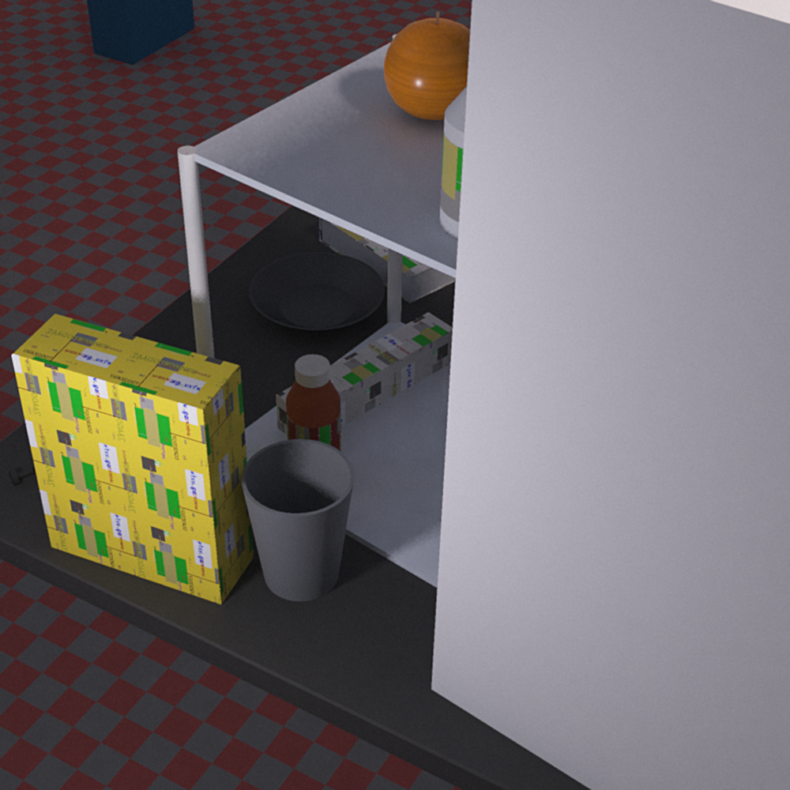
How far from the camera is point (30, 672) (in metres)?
2.21

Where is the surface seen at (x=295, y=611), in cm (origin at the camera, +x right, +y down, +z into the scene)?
(-8.2, 18.0, 109.7)

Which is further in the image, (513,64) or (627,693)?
(627,693)

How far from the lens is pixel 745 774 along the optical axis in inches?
33.63

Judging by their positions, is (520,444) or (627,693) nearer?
(520,444)

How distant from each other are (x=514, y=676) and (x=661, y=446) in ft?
0.91

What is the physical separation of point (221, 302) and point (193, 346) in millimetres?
82

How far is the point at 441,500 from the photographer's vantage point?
1.19 metres

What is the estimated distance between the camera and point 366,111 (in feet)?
3.58

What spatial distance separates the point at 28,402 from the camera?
1.04 metres

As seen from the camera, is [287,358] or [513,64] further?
[287,358]

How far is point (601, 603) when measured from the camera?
2.815ft

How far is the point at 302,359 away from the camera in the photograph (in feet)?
3.76

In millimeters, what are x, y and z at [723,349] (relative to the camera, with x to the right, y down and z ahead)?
(172, -24, 693)

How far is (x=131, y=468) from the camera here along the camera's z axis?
1.04m

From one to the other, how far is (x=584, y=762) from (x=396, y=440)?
0.40m

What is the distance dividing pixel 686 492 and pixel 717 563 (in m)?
0.05
